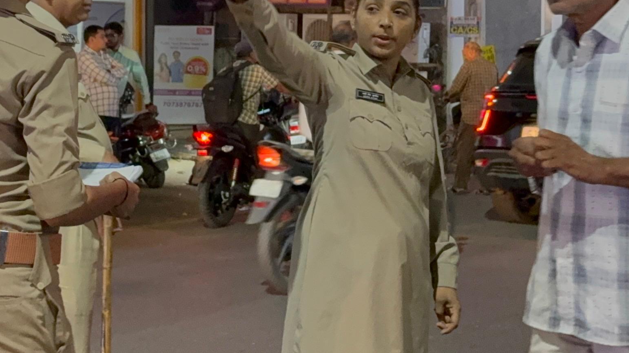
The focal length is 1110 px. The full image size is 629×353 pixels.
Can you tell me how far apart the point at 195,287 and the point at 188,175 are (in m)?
6.17

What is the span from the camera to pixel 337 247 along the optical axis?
3.05 m

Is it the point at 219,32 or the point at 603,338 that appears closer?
the point at 603,338

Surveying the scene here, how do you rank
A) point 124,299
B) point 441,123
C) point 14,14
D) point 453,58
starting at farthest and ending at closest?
point 453,58 → point 441,123 → point 124,299 → point 14,14

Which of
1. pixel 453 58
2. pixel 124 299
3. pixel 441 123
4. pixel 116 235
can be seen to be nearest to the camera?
pixel 124 299

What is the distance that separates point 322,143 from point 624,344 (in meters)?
0.95

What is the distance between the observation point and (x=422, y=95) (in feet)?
10.9

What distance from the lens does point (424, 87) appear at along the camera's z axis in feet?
11.0

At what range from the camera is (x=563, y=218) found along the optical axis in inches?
116

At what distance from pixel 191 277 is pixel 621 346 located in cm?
560

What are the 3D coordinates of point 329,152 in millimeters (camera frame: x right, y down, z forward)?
(41, -67, 3087)

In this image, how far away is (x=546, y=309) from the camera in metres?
2.99

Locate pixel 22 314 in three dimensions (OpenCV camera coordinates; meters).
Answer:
(-0.71, 0.33, 2.72)

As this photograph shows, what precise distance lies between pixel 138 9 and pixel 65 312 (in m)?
16.0

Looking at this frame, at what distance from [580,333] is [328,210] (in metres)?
0.73

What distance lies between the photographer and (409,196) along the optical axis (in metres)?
3.12

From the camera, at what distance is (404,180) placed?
122 inches

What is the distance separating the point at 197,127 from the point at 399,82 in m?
7.95

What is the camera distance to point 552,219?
3.00m

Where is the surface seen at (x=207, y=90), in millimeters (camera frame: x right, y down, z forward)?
(-959, -770, 9891)

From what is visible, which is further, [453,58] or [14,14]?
[453,58]

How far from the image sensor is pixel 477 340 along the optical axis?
656 cm

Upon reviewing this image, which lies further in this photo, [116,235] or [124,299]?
[116,235]
